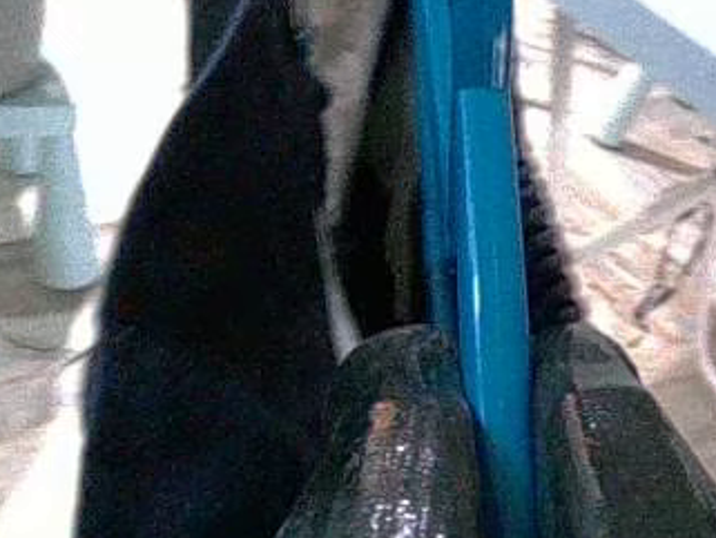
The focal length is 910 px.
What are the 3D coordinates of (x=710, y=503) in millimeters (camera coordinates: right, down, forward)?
(26, 17, 63)

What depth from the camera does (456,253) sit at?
0.099 metres

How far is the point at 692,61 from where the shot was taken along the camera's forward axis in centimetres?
61.1

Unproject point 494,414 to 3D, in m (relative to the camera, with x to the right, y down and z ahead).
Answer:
(0.012, 0.013, 0.078)

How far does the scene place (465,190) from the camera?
0.311 feet

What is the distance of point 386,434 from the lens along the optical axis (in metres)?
0.070

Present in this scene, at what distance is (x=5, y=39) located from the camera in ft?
3.440

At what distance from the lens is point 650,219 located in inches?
36.27

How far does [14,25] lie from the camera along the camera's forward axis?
1.048 m

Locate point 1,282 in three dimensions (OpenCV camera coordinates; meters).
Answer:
(-0.463, 0.021, 1.258)

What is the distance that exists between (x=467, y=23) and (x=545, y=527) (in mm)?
55

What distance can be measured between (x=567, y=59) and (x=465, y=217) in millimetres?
864

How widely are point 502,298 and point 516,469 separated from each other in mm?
19

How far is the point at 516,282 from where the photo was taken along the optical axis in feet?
0.296

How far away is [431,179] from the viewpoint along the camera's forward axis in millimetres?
118
